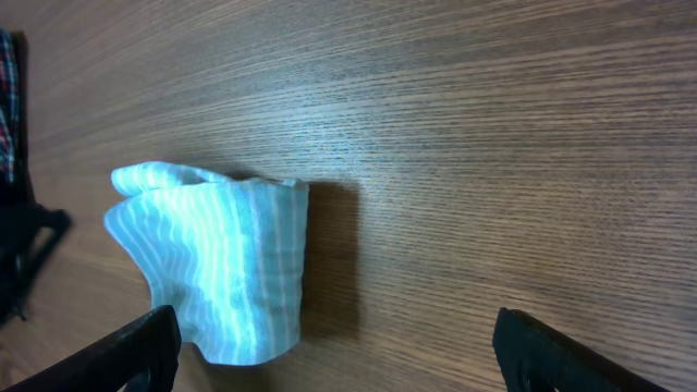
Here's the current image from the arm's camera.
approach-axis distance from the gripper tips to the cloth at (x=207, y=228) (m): 0.085
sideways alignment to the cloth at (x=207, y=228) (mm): left: 71
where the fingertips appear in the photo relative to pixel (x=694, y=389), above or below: above
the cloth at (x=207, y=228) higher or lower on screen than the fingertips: higher
